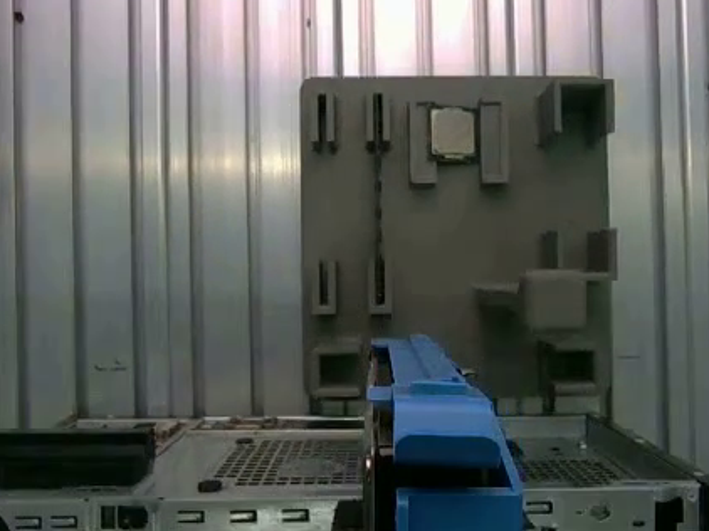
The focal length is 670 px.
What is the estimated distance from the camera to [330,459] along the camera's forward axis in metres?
0.340

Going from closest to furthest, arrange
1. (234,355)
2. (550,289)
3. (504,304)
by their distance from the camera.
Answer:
1. (550,289)
2. (504,304)
3. (234,355)

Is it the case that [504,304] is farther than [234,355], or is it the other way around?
[234,355]

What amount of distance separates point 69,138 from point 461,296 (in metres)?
0.289

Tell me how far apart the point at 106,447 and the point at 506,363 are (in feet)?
0.840

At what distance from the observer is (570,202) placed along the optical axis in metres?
0.447

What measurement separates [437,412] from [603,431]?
330mm

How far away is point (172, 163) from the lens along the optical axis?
463mm

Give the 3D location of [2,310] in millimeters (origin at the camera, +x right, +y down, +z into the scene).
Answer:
(-241, 31, 463)

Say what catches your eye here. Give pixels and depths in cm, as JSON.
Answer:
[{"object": "chip", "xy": [454, 135], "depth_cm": 44.1}]

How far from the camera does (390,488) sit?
0.377 feet

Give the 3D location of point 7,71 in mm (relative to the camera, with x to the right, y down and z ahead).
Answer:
(-238, -133, 467)

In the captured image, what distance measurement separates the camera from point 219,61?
1.523 ft

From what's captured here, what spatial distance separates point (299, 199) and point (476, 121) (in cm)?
13.0

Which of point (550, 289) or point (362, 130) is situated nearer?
point (550, 289)

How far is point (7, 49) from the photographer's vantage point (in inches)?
18.38

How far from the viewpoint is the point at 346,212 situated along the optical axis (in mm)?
450

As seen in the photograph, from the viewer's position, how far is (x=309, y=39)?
18.23 inches
